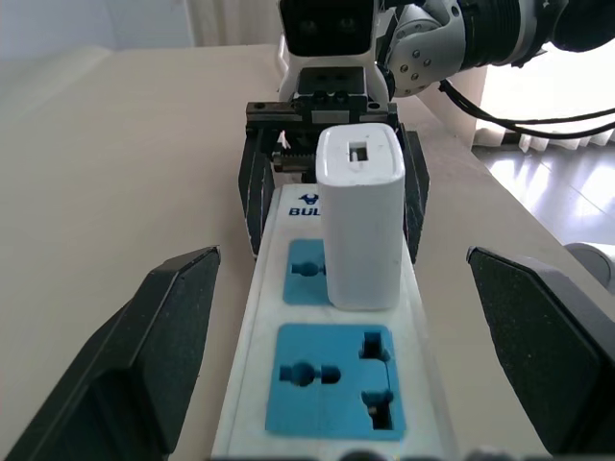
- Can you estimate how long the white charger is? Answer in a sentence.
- I'd put the white charger at 6.1 centimeters.
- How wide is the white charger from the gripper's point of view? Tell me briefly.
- 2.3 centimeters
